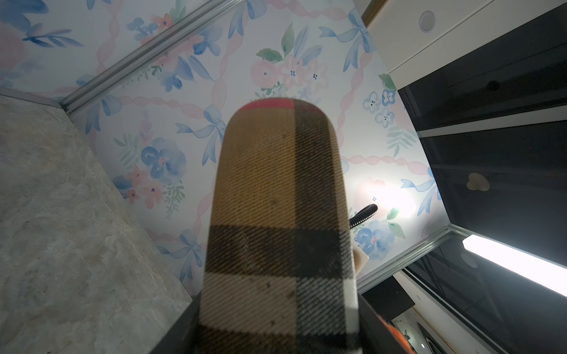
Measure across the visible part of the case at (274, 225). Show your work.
Actual size ≈ 5.6 cm
Endpoints: (210, 225), (349, 225)
Size in pixels = 349 - 210 = 139 px
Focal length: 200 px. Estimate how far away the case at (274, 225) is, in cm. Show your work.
Depth = focal length * actual size / size in pixels = 200 * 5.6 / 139 = 8.1 cm
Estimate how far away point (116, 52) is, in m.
0.577
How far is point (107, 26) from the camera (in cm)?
50.3
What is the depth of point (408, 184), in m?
0.690
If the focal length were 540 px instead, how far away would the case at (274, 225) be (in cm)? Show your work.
Depth = focal length * actual size / size in pixels = 540 * 5.6 / 139 = 21.8 cm
